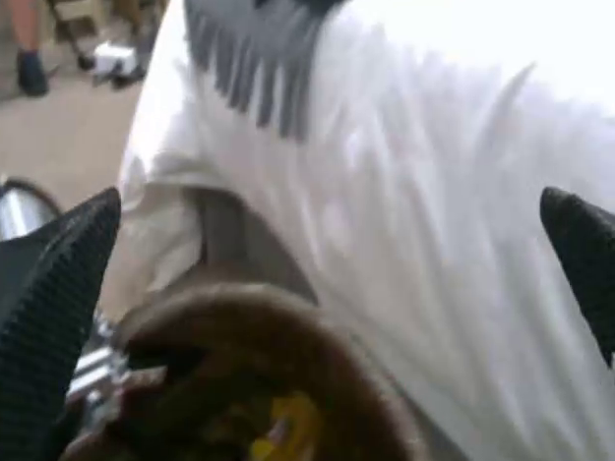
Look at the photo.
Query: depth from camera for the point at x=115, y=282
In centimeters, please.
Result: 108.1 centimeters
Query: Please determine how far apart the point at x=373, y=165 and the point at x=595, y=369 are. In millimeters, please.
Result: 234 millimeters
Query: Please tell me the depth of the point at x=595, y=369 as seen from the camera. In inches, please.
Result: 13.1 inches
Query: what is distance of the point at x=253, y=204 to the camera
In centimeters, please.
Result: 74.2 centimeters
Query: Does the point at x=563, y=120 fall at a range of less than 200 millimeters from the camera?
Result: nope
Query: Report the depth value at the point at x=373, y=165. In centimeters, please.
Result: 48.8 centimeters
